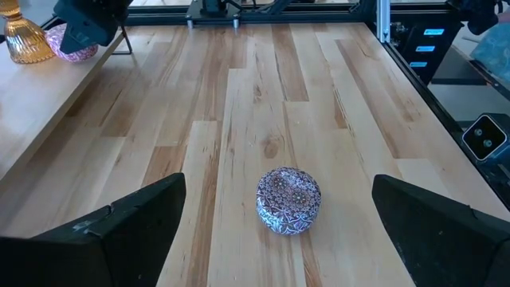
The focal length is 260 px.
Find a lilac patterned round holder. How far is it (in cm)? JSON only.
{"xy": [288, 200], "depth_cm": 24.1}
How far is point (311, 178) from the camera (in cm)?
25.9
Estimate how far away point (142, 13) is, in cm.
64.8
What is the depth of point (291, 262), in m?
0.241
